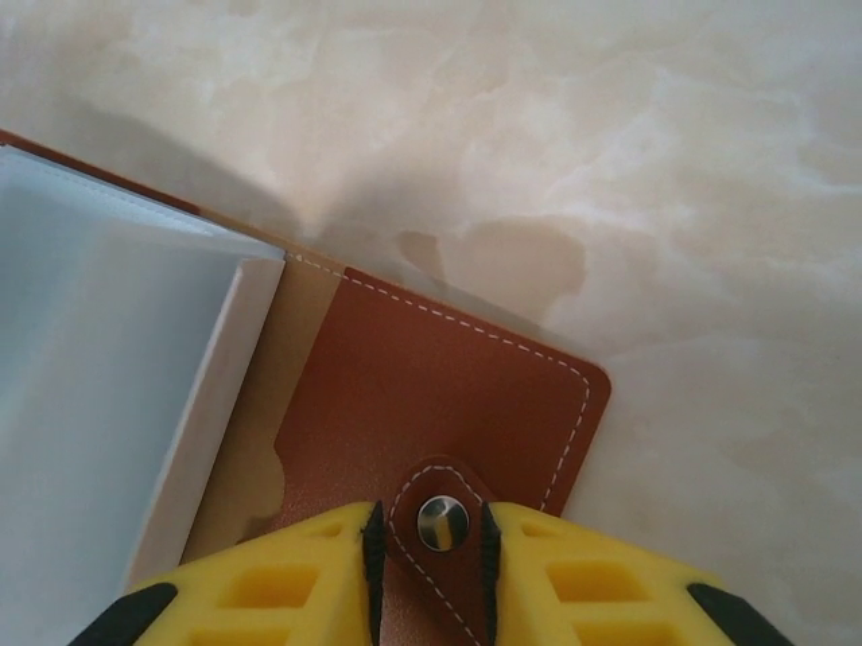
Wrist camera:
[request] Vertically, in the gripper's view, how far is the cover seen at (446, 390) from the jaws' center line?
[reply] 1.4cm up.
[request] Measure the gap from the fingertips to the round metal stud seen at (434, 522).
[reply] Around 1.2cm.
